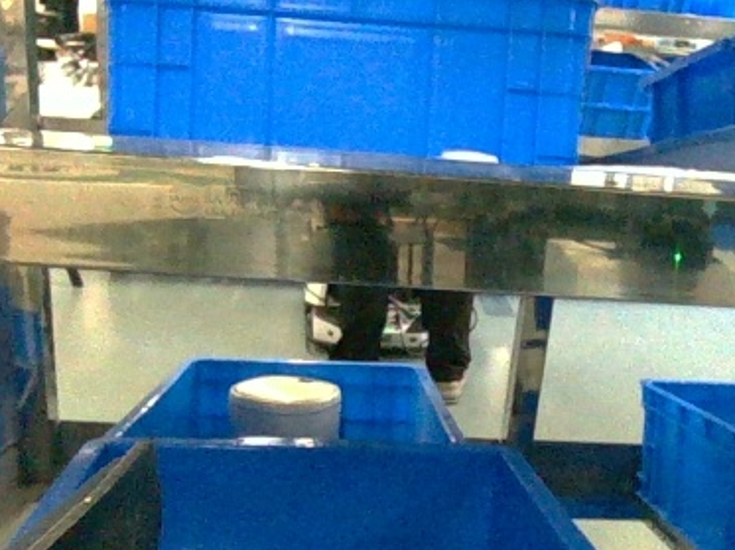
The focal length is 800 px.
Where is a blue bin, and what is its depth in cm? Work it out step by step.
Position in the image: (247, 58)
Endpoints: (111, 48), (581, 81)
Size in the image = sqrt((581 - 111)^2 + (81 - 48)^2) = 471 px
Actual size: about 40.1 cm
Depth = focal length * actual size / size in the image = 800 * 40.1 / 471 = 68.1 cm
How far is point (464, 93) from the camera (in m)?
0.699
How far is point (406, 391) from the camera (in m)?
1.098
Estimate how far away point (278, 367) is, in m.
1.100
